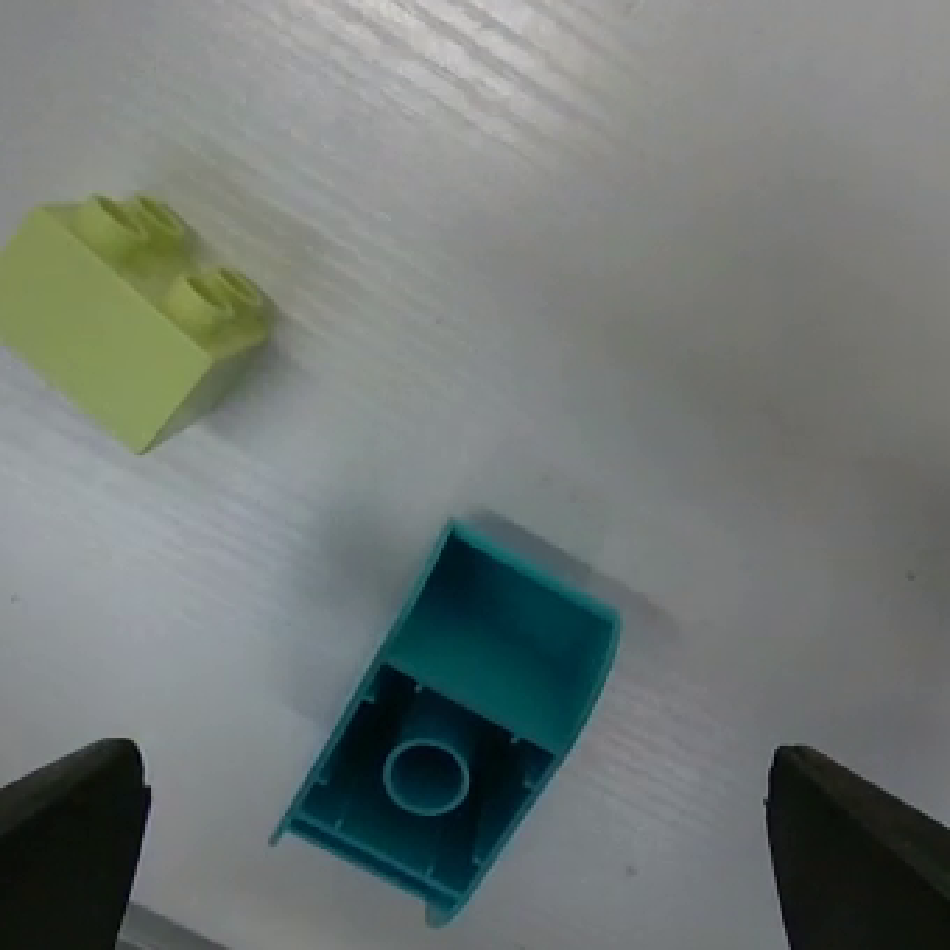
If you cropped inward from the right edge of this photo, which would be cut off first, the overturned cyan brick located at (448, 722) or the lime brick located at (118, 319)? The overturned cyan brick.
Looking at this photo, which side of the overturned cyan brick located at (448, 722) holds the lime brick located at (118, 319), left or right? Left.
